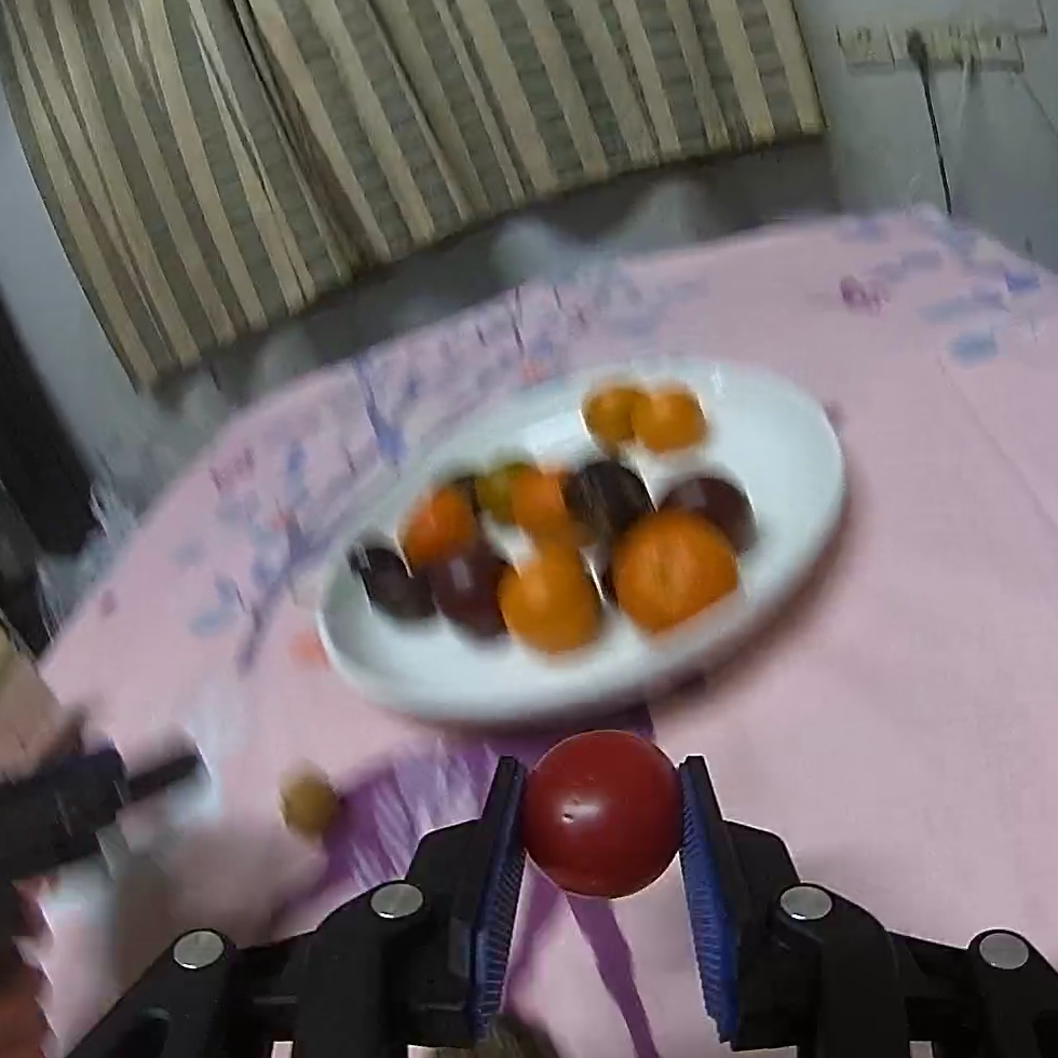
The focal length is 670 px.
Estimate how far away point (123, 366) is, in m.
1.088
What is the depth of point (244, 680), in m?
0.337
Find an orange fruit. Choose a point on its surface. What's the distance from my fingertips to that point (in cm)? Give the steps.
Where the fingertips would meet: pixel (608, 793), depth ≈ 12.9 cm
Orange fruit: pixel (674, 563), depth ≈ 22.4 cm
Ahead = object depth - fingertip depth = 22.4 - 12.9 = 9.5 cm
Right of the fingertips ≈ 2.3 cm
Down from the fingertips ≈ -5.2 cm
Distance = sqrt(ahead^2 + right^2 + down^2) = sqrt(9.5^2 + 2.3^2 + (-5.2)^2) = 11.1 cm
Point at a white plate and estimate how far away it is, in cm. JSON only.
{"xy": [770, 436], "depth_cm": 31.7}
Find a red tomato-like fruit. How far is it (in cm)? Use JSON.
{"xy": [601, 806], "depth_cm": 10.9}
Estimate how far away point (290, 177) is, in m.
0.786
